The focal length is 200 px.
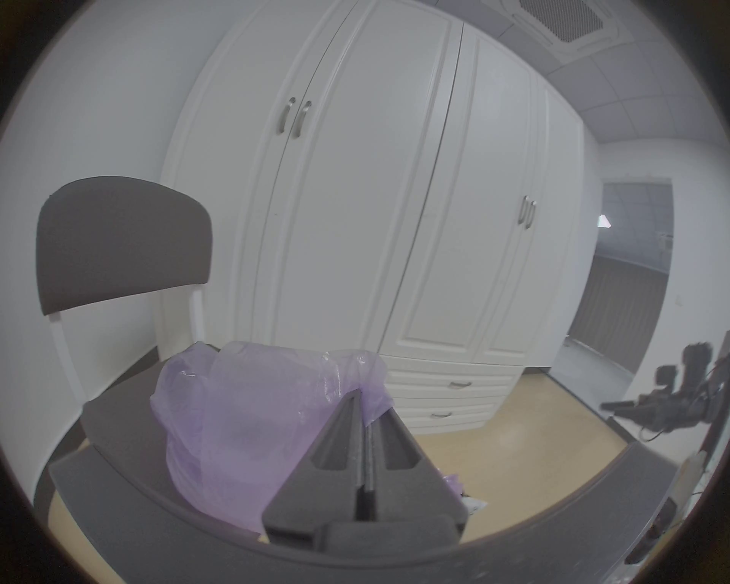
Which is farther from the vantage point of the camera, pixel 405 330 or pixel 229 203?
pixel 405 330

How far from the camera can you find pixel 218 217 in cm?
43.8

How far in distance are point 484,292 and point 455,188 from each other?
0.359m

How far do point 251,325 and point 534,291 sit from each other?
1049 mm

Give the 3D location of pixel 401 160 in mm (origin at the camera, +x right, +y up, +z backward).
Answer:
(98, 355, -463)

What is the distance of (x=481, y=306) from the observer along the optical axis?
63.1 centimetres

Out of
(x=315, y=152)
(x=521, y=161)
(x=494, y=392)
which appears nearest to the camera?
(x=315, y=152)

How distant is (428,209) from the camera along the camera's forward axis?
512mm

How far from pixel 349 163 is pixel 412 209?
20.6 centimetres

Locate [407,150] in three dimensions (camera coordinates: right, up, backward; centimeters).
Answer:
(11.6, 38.7, -45.6)

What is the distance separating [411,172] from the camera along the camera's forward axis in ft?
1.559

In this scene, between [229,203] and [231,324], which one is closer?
[229,203]

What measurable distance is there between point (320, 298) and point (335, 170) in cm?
34.5

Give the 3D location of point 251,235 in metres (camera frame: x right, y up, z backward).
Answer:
(-0.300, 0.154, -0.467)

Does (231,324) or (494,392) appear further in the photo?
(494,392)

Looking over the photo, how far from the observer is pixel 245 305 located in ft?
1.699

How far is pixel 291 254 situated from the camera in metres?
0.498

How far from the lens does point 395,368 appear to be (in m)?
0.650

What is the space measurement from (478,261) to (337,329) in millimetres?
496

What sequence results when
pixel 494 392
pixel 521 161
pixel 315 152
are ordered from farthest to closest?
pixel 494 392 → pixel 521 161 → pixel 315 152

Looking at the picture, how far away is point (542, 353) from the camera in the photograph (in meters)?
1.604

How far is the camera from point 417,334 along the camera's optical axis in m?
0.623

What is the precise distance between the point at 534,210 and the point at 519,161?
18.3cm
